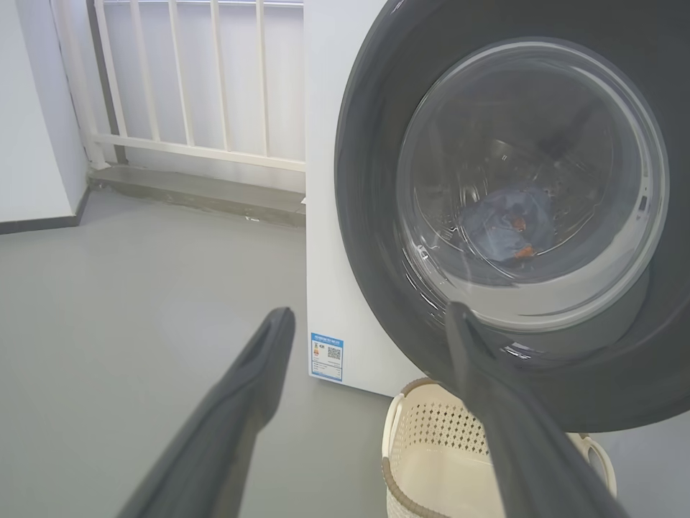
Which sits in front relative to the camera, the white railing seen at 221,79 or the spot at pixel 667,371?
The spot at pixel 667,371

Find the distance between the blue label seen at 327,356 and the camera.
68.6 centimetres

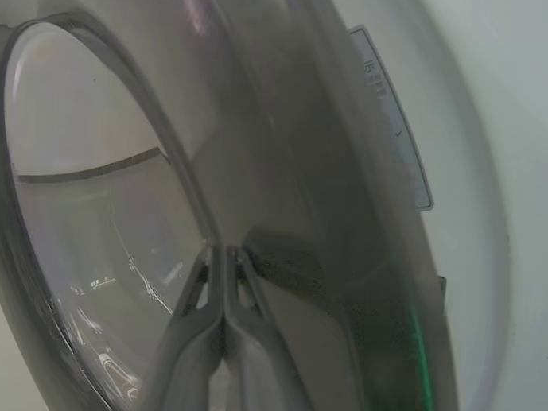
Find the distance between the spot at pixel 503,123 and the camera.
15.8 centimetres

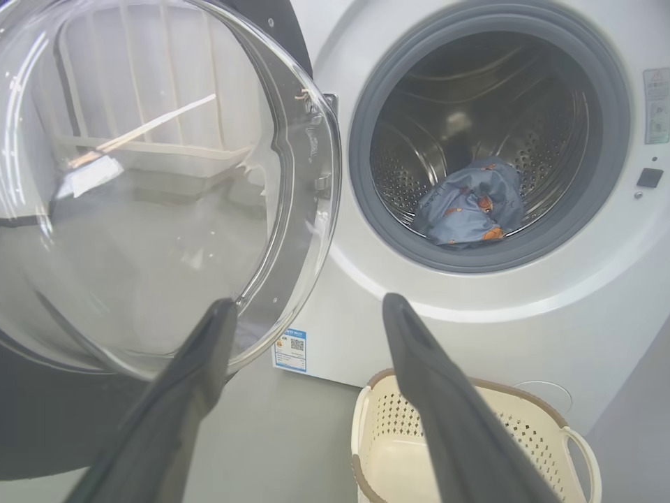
Find the distance between the clothes seen at 468,214 and the camera.
54.5 centimetres

